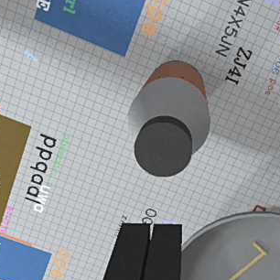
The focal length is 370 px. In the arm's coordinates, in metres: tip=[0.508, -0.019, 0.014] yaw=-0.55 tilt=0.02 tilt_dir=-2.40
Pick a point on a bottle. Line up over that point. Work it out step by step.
Bottle: at (165, 132)
Going straight down, the gripper lands at: (167, 151)
Gap right in the image ≈ 0.000 m
Gap up in the image ≈ 0.010 m
Image right, in the arm's axes = (cos(yaw), sin(yaw)) = (cos(-0.55), sin(-0.55)) = (0.853, -0.523)
Image up, in the arm's axes = (-sin(yaw), cos(yaw)) = (0.523, 0.853)
Move = gap right · image right + gap up · image up = 0.000 · (0.853, -0.523) + 0.010 · (0.523, 0.853) = (0.005, 0.009) m
Goal = tip + move = (0.508, -0.019) + (0.005, 0.009) = (0.513, -0.010) m
Distance to move = √(0.005² + 0.009²) = 0.010 m
Lined up before moving (within 0.02 m)? 0.010 < 0.02, so yes
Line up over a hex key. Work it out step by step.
Hex key: at (251, 263)
Going straight down, the gripper lands at: (167, 151)
Gap right in the image ≈ 0.082 m
Gap up in the image ≈ -0.185 m
Image right, in the arm's axes = (cos(yaw), sin(yaw)) = (cos(-0.55), sin(-0.55)) = (0.853, -0.523)
Image up, in the arm's axes = (-sin(yaw), cos(yaw)) = (0.523, 0.853)
Move = gap right · image right + gap up · image up = 0.082 · (0.853, -0.523) + (-0.185) · (0.523, 0.853) = (-0.027, -0.201) m
Goal = tip + move = (0.508, -0.019) + (-0.027, -0.201) = (0.481, -0.220) m
Distance to move = √((-0.027)² + (-0.201)²) = 0.203 m
Lined up before moving (within 0.02 m)? 0.203 ≥ 0.02, so no
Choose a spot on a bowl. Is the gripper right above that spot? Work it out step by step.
Bowl: at (274, 274)
Going straight down, the gripper lands at: (167, 151)
Gap right in the image ≈ 0.109 m
Gap up in the image ≈ -0.202 m
Image right, in the arm's axes = (cos(yaw), sin(yaw)) = (cos(-0.55), sin(-0.55)) = (0.853, -0.523)
Image up, in the arm's axes = (-sin(yaw), cos(yaw)) = (0.523, 0.853)
Move = gap right · image right + gap up · image up = 0.109 · (0.853, -0.523) + (-0.202) · (0.523, 0.853) = (-0.013, -0.229) m
Goal = tip + move = (0.508, -0.019) + (-0.013, -0.229) = (0.495, -0.248) m
Distance to move = √((-0.013)² + (-0.229)²) = 0.229 m
Lined up (within 0.02 m)? 0.229 ≥ 0.02, so no
